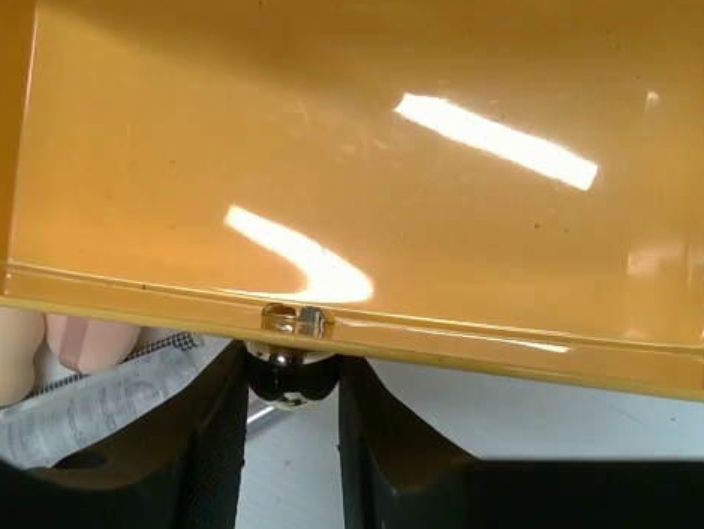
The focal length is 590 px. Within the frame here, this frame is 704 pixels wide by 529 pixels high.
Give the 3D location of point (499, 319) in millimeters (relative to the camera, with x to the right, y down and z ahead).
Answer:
(42, 16, 172)

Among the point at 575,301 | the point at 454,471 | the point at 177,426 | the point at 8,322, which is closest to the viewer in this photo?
the point at 454,471

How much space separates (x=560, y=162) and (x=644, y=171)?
2.3cm

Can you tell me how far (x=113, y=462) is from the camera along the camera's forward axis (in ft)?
0.23

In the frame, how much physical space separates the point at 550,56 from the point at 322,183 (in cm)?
7.3

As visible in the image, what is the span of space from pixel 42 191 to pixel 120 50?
5.0 cm

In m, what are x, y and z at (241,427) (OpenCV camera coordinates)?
(-0.024, 0.036, 0.125)

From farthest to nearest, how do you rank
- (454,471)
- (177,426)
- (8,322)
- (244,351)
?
1. (8,322)
2. (244,351)
3. (177,426)
4. (454,471)

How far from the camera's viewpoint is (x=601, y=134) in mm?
170

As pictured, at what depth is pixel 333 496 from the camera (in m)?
0.27

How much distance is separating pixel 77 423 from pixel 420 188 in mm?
204

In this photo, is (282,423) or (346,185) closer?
(346,185)

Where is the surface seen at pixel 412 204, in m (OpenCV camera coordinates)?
(0.017, -0.017, 0.173)

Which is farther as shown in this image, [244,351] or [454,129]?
[454,129]

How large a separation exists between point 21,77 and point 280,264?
0.319 feet

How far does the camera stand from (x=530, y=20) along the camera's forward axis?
0.559ft

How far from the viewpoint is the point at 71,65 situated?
17.7 centimetres

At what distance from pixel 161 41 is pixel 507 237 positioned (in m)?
0.12

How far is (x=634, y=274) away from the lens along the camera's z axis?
16.9 centimetres

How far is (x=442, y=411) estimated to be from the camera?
263 millimetres

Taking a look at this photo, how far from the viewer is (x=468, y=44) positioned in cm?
17.2

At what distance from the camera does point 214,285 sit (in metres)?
0.18

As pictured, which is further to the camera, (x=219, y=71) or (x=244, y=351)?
(x=219, y=71)
